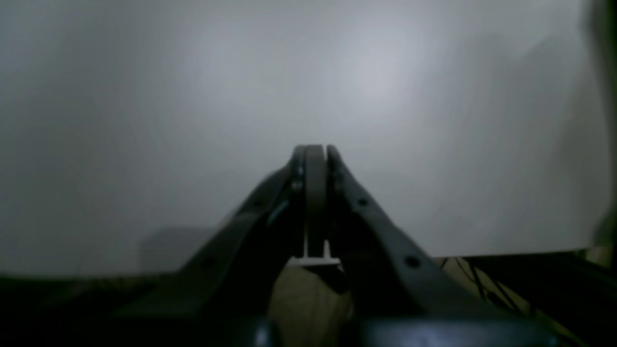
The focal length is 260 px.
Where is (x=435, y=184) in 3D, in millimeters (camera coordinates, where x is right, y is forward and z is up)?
(66, 143, -4)

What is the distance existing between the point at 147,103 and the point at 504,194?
0.201 meters

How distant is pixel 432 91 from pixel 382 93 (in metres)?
0.027

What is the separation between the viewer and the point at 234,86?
0.137 metres

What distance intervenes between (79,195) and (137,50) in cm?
8.3

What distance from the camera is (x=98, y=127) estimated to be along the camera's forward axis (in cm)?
13.7

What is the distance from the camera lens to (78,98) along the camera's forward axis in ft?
0.443

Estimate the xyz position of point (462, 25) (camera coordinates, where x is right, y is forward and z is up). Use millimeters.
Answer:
(78, 136, 79)

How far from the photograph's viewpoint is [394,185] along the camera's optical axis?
142 mm

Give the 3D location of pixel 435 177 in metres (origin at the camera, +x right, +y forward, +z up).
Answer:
(0.066, 0.142, -0.001)

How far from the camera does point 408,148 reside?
0.461 ft

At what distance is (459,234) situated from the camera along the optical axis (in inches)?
5.75

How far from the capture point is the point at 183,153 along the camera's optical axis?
0.139 metres

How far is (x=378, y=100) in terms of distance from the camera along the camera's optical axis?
13.9 centimetres

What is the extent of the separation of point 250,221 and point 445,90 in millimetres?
123

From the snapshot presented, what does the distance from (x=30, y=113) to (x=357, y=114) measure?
173 mm

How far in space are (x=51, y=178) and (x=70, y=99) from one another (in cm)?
4.4

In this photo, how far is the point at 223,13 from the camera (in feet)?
0.439
